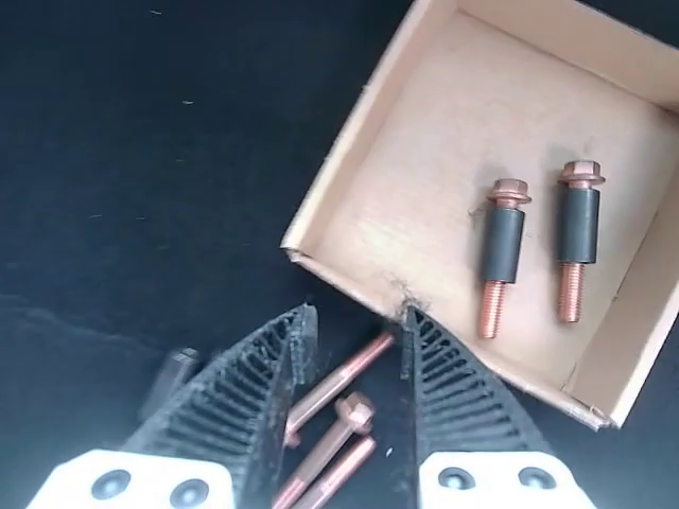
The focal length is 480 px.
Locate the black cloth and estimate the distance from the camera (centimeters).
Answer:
[159, 159], 26.7 centimeters

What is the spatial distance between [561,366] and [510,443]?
0.17 meters

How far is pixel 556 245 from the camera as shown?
240mm

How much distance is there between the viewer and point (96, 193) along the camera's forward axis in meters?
0.27

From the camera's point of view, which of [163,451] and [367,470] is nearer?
[163,451]

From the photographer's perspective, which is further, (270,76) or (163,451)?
(270,76)

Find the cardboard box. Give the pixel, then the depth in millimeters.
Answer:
(414, 159), 250 millimeters

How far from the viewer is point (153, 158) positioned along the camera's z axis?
0.879 ft

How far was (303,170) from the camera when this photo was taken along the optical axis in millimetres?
260

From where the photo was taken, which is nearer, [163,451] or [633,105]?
[163,451]

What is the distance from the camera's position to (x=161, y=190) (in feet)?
0.87

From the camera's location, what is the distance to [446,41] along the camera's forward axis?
9.95 inches

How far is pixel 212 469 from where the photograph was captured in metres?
0.08

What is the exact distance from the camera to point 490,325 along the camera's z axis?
23.3cm

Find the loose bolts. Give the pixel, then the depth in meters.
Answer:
(329, 386), 0.240 meters

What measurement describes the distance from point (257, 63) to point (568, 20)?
15.7 centimetres

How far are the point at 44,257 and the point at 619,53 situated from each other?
313 millimetres

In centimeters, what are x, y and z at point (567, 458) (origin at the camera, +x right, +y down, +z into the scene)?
(11.4, 10.4, 23.9)

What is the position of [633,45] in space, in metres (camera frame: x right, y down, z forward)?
(0.132, -0.091, 0.214)

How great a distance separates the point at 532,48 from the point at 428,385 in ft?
0.70
